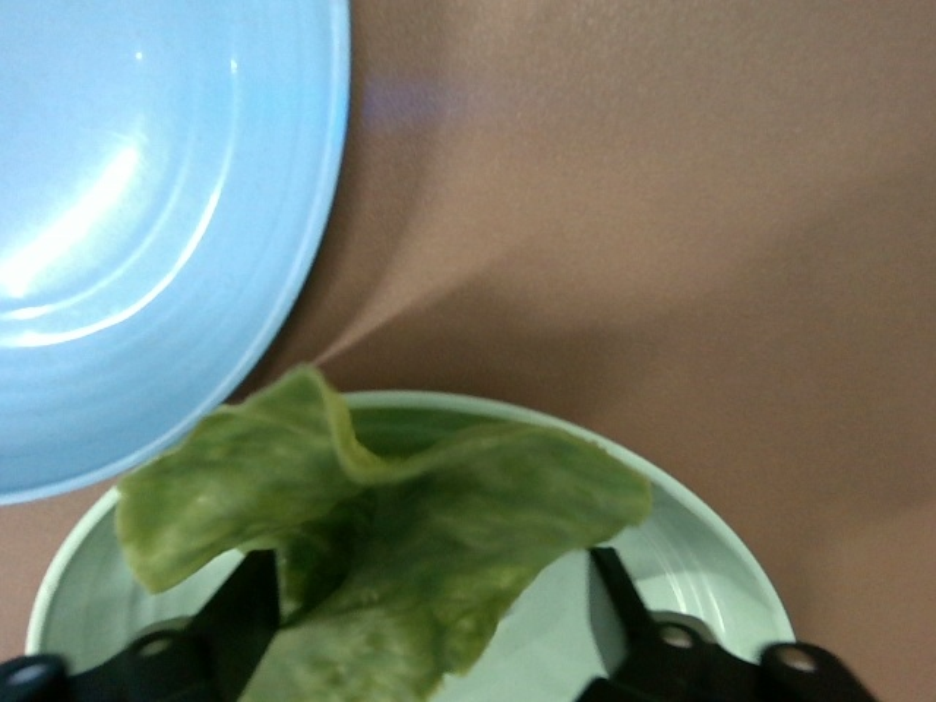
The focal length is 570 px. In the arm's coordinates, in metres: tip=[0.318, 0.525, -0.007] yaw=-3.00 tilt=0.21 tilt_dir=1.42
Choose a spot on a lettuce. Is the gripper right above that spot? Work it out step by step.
Lettuce: at (383, 549)
Going straight down, the gripper lands at: (434, 559)
Offset right in the image ≈ -0.007 m
Offset up in the image ≈ 0.026 m
Image right, in the arm's axes = (cos(yaw), sin(yaw)) = (cos(-3.00), sin(-3.00)) = (-0.990, -0.141)
Image up, in the arm's axes = (-sin(yaw), cos(yaw)) = (0.141, -0.990)
Move = offset right × image right + offset up × image up = -0.007 × (-0.990, -0.141) + 0.026 × (0.141, -0.990) = (0.011, -0.025) m
Goal = tip + move = (0.318, 0.525) + (0.011, -0.025) = (0.329, 0.500) m
Length of the move = √(0.011² + (-0.025)²) = 0.027 m
Lined up (within 0.02 m)? 0.027 ≥ 0.02, so no
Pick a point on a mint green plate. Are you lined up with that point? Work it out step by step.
Mint green plate: at (688, 563)
Going straight down, the gripper lands at: (434, 559)
Offset right in the image ≈ 0.064 m
Offset up in the image ≈ 0.016 m
Image right, in the arm's axes = (cos(yaw), sin(yaw)) = (cos(-3.00), sin(-3.00)) = (-0.990, -0.141)
Image up, in the arm's axes = (-sin(yaw), cos(yaw)) = (0.141, -0.990)
Move = offset right × image right + offset up × image up = 0.064 × (-0.990, -0.141) + 0.016 × (0.141, -0.990) = (-0.061, -0.025) m
Goal = tip + move = (0.318, 0.525) + (-0.061, -0.025) = (0.257, 0.500) m
Length of the move = √((-0.061)² + (-0.025)²) = 0.066 m
Lined up (within 0.02 m)? 0.066 ≥ 0.02, so no
